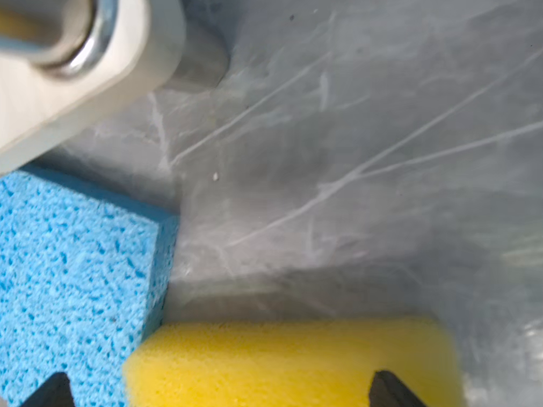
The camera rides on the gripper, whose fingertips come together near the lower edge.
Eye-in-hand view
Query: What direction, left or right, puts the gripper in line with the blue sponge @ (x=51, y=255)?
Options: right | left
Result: left
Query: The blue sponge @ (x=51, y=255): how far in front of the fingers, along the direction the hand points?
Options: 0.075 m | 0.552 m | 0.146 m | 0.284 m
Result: 0.075 m
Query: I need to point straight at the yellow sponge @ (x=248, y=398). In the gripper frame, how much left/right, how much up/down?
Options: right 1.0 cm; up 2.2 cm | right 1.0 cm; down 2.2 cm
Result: right 1.0 cm; down 2.2 cm
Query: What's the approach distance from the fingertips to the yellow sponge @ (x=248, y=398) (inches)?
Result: 0.5 in
